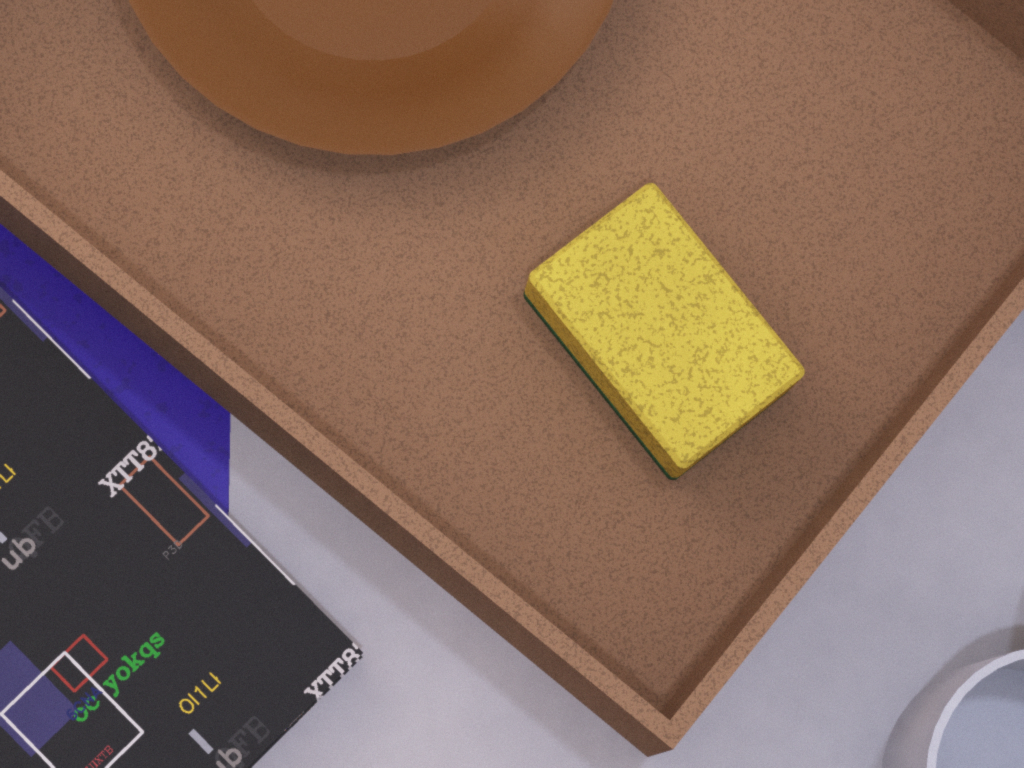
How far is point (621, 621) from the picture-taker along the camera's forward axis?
0.953 meters

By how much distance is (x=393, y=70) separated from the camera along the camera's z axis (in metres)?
0.977

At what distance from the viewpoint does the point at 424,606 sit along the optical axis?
95.2 cm

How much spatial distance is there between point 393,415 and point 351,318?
3.9 cm

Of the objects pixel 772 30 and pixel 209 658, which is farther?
pixel 772 30

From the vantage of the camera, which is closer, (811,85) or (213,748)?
(213,748)

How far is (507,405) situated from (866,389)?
0.132 meters

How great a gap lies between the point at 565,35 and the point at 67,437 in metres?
0.232

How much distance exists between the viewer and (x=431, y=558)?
900mm

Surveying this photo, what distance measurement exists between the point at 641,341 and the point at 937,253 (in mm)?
126

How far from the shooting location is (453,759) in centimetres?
94.4

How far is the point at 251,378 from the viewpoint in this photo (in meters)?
0.887

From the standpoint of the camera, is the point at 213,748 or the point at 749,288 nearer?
the point at 213,748

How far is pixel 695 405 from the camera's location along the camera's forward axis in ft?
3.063

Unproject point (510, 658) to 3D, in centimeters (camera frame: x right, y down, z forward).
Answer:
(-0.1, 9.9, 95.1)

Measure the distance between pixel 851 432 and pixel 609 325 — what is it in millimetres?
103

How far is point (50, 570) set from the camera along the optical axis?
92.4 cm

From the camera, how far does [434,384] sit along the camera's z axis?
964 mm

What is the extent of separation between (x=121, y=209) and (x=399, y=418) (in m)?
0.127

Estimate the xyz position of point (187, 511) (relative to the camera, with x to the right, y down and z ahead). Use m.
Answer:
(-0.114, 0.045, 0.931)

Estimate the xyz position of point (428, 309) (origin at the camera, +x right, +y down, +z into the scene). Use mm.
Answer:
(-31, -27, 968)
